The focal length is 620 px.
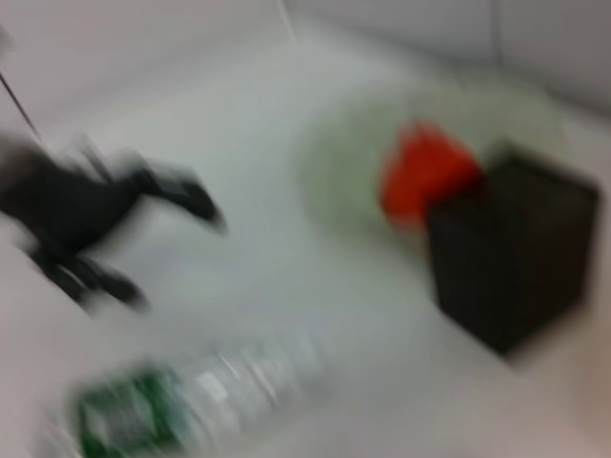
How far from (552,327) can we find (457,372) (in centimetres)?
7.1

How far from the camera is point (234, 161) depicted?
781mm

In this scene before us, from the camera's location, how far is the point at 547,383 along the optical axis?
39.2cm

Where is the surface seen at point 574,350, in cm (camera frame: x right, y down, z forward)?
(17.7, 8.0, 40.7)

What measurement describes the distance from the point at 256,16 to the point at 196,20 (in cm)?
9.6

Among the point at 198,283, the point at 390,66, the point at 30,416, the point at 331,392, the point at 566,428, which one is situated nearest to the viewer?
the point at 566,428

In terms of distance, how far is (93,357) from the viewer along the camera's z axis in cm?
53.2

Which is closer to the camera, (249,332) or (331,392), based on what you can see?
(331,392)

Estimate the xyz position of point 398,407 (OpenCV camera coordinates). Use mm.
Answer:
(61, 117, 406)

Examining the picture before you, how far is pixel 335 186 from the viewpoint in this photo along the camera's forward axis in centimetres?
57.3

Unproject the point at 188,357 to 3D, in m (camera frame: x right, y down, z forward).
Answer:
(-0.095, 0.104, 0.501)

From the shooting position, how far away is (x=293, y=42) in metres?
0.979

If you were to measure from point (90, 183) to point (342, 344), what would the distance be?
221mm

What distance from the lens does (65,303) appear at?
61.3 centimetres

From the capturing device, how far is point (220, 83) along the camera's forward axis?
3.169 ft

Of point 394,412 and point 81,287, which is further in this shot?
point 81,287

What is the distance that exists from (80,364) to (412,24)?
54.0cm

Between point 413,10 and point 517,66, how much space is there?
6.10 inches

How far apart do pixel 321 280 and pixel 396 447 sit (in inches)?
7.23

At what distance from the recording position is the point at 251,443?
414 mm

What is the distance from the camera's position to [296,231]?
2.007 feet

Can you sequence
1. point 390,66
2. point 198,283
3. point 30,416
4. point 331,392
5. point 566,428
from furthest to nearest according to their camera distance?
point 390,66, point 198,283, point 30,416, point 331,392, point 566,428
